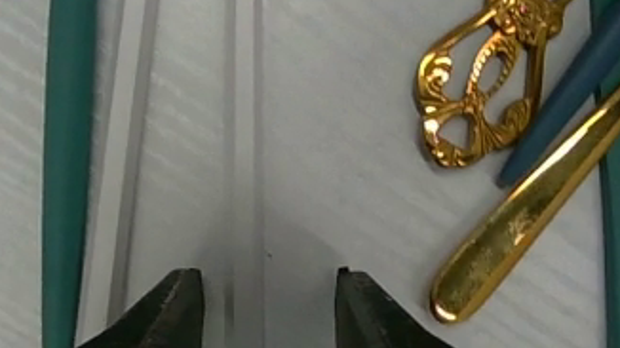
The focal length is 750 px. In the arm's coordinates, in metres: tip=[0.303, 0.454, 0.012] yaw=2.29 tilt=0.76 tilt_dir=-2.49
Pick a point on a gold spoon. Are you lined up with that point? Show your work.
Gold spoon: pixel (493, 250)
Where the gripper would land if lowered vertically: (264, 283)
Offset right in the image ≈ 0.046 m
Offset up in the image ≈ 0.006 m
Image right, in the arm's axes = (cos(yaw), sin(yaw)) = (cos(2.29), sin(2.29)) = (-0.659, 0.752)
Image up, in the arm's axes = (-sin(yaw), cos(yaw)) = (-0.752, -0.659)
Move = offset right × image right + offset up × image up = 0.046 × (-0.659, 0.752) + 0.006 × (-0.752, -0.659) = (-0.035, 0.031) m
Goal = tip + move = (0.303, 0.454) + (-0.035, 0.031) = (0.268, 0.485) m
Distance to move = √((-0.035)² + 0.031²) = 0.047 m
Lined up (within 0.02 m)? 0.047 ≥ 0.02, so no
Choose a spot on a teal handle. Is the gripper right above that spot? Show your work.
Teal handle: pixel (67, 113)
Where the gripper would land if lowered vertically: (264, 283)
Offset right in the image ≈ -0.038 m
Offset up in the image ≈ 0.034 m
Image right, in the arm's axes = (cos(yaw), sin(yaw)) = (cos(2.29), sin(2.29)) = (-0.659, 0.752)
Image up, in the arm's axes = (-sin(yaw), cos(yaw)) = (-0.752, -0.659)
Move = offset right × image right + offset up × image up = -0.038 × (-0.659, 0.752) + 0.034 × (-0.752, -0.659) = (-0.001, -0.051) m
Goal = tip + move = (0.303, 0.454) + (-0.001, -0.051) = (0.302, 0.403) m
Distance to move = √((-0.001)² + (-0.051)²) = 0.051 m
Lined up (within 0.02 m)? 0.051 ≥ 0.02, so no
